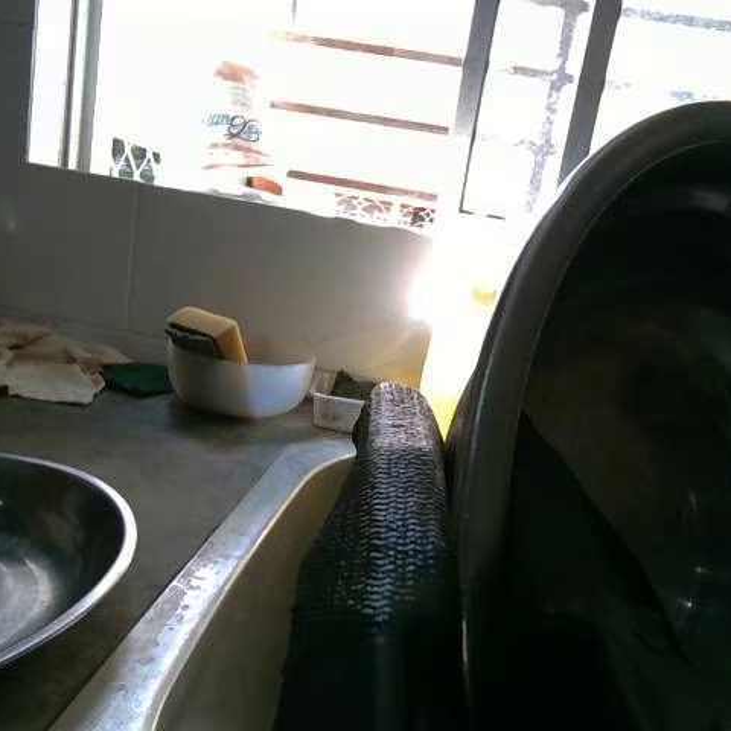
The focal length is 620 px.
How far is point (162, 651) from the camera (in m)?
0.250
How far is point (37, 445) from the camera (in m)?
0.436
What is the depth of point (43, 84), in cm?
70.0
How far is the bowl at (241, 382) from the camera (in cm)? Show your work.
True span ≈ 12.5 cm
Opposite edges: (170, 378), (309, 386)
Apparent span = √((309 - 170)² + (386 - 378)²) = 139 px
Distance = focal length · true span / apparent span = 620 · 12.5 / 139 = 55.8 cm
